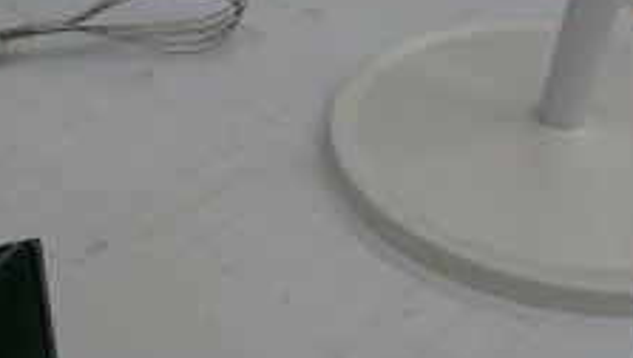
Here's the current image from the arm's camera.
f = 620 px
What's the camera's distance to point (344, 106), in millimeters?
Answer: 302 mm.
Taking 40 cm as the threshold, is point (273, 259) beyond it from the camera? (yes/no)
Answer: No.
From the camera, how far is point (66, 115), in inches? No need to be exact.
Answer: 13 in.
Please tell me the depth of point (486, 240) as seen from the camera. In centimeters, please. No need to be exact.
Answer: 23 cm.
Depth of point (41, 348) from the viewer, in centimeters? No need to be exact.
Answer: 8 cm.
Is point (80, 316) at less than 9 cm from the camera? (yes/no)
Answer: No.
